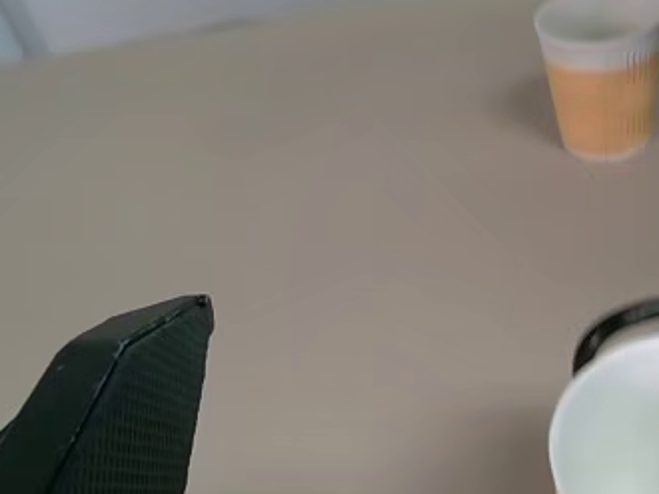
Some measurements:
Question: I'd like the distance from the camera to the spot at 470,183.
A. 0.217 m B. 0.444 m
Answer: B

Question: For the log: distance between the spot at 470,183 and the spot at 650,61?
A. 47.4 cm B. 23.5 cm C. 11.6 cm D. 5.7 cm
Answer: C

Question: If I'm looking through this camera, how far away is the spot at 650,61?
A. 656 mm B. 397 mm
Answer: B

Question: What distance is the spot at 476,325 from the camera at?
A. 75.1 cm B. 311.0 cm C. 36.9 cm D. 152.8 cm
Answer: C

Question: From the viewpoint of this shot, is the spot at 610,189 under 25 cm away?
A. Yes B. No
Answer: B

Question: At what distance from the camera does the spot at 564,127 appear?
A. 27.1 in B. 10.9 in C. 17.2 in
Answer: C

